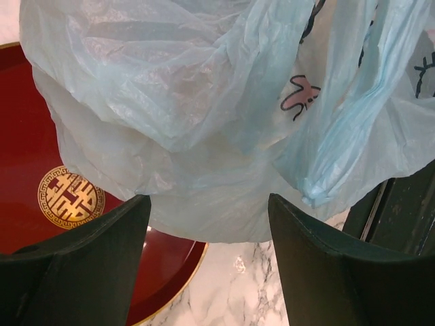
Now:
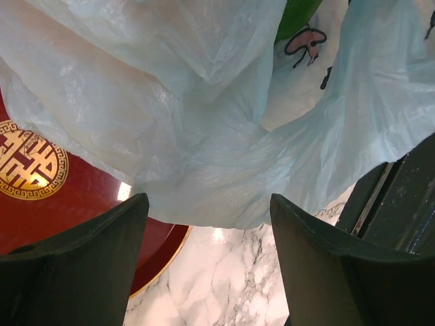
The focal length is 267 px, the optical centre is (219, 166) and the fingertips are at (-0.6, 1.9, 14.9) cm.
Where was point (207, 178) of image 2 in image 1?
[212, 199]
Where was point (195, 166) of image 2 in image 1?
[199, 190]
